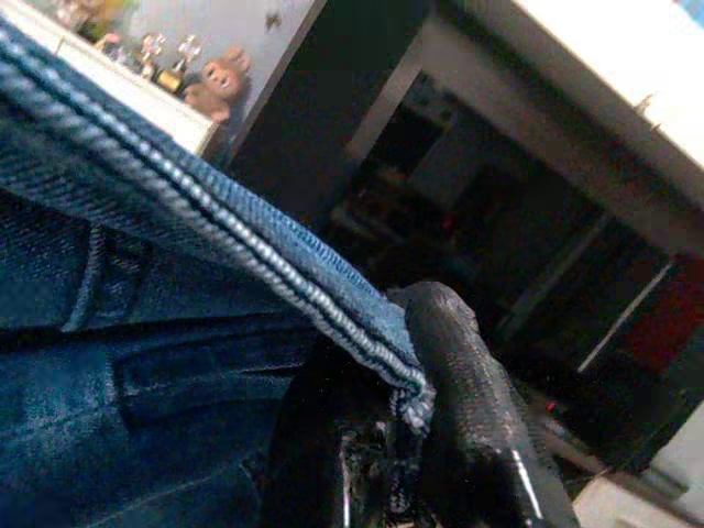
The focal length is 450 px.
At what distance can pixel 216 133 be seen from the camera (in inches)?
42.54

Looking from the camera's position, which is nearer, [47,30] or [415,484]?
[415,484]

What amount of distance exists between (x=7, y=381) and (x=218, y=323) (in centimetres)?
4.4

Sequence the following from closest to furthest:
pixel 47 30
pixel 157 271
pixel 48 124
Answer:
pixel 48 124, pixel 157 271, pixel 47 30

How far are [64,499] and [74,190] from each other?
2.65 inches

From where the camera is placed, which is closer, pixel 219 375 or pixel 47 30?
pixel 219 375

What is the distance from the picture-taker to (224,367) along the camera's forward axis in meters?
0.089

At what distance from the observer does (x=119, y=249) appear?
8.0cm

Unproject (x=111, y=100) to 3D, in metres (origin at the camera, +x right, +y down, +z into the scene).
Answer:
(-0.032, -0.021, 0.059)

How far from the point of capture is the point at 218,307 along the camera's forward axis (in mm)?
83

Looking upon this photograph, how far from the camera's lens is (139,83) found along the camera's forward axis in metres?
1.014

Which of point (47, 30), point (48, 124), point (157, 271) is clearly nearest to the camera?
point (48, 124)

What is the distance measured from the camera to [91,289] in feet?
0.273

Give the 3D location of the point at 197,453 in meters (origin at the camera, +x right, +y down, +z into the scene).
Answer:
(-0.031, 0.040, 0.091)

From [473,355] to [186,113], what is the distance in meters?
1.098

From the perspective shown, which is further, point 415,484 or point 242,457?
point 242,457

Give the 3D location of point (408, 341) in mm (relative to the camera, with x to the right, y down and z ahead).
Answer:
(9, 13, 66)

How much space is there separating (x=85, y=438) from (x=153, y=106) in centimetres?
108.6

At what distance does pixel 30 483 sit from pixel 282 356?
2.22 inches

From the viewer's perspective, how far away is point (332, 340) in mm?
66

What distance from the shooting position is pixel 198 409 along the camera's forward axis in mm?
91

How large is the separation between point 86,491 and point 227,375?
0.122 feet

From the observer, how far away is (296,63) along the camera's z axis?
1.025m
